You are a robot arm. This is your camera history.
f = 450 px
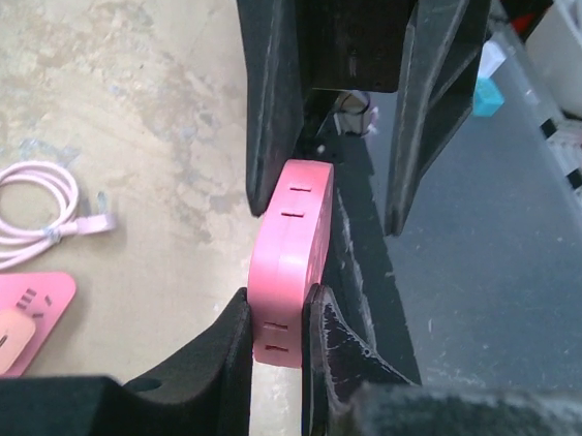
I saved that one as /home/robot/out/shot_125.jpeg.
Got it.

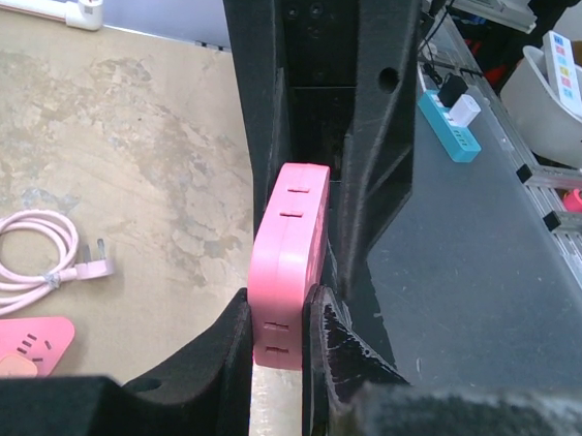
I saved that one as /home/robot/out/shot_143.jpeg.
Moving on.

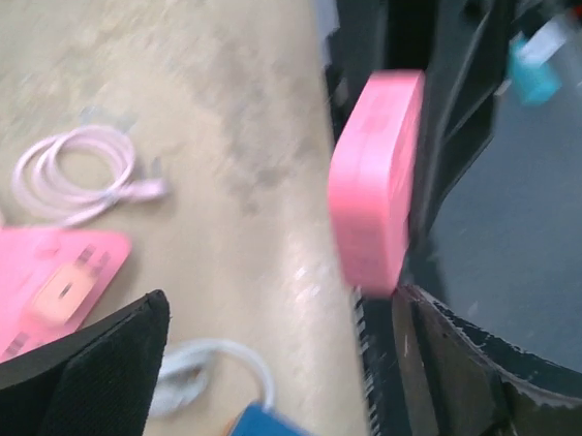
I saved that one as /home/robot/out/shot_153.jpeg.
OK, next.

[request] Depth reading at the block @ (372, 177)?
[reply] 0.113m.
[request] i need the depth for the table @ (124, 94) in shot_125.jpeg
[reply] 0.545m.
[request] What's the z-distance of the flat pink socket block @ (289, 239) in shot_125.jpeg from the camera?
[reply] 0.129m.
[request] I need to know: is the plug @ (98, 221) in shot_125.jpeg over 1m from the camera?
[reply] No.
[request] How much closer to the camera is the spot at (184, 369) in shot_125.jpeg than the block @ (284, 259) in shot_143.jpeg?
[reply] 0.041m.
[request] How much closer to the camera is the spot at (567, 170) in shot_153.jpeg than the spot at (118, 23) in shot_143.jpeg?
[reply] 0.105m.
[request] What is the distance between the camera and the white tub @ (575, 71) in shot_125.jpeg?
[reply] 1.047m.
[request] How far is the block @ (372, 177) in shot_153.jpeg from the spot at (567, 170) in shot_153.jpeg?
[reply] 0.676m.
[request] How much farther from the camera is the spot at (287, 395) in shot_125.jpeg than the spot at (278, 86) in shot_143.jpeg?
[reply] 0.251m.
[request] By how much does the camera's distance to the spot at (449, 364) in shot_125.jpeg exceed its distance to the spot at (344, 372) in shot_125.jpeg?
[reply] 0.400m.
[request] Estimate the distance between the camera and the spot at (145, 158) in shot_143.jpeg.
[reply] 0.573m.
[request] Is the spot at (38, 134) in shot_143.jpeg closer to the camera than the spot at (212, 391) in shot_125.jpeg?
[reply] No.
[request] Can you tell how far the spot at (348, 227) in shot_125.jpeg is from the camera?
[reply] 0.536m.
